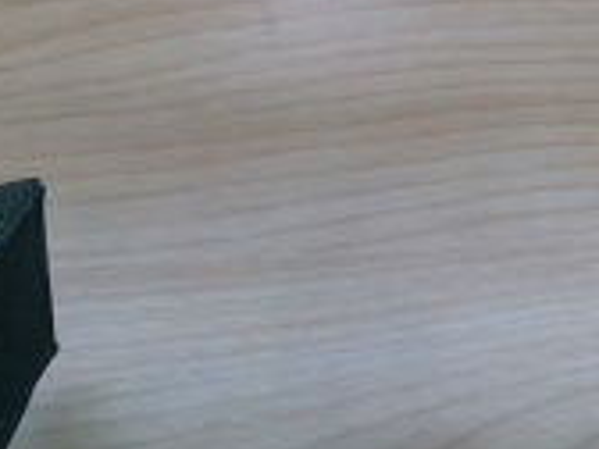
which nearer pixel <529, 133> or pixel <105, 212> = pixel <105, 212>
lens-to-pixel <272, 404> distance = 12.7 centimetres
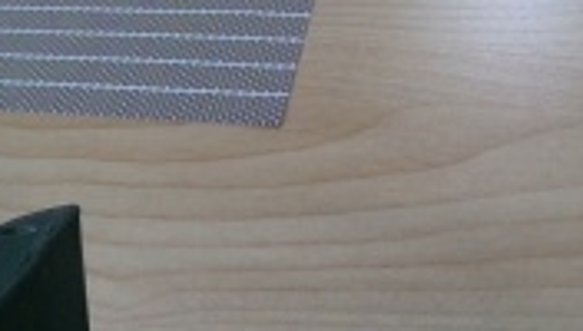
which nearer pixel <412, 306> or pixel <399, 57> = pixel <412, 306>
lens-to-pixel <392, 8> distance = 24.0 centimetres
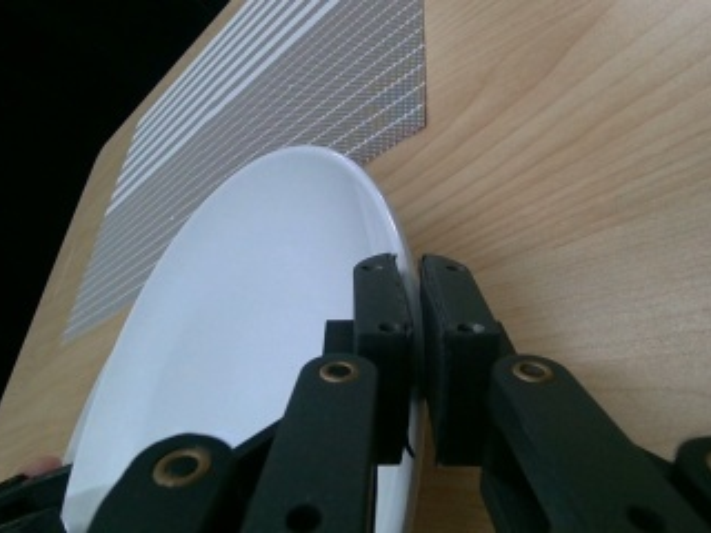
which nearer pixel <452, 385> or pixel <87, 254> = pixel <452, 385>
lens-to-pixel <258, 454> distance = 6.4 centimetres
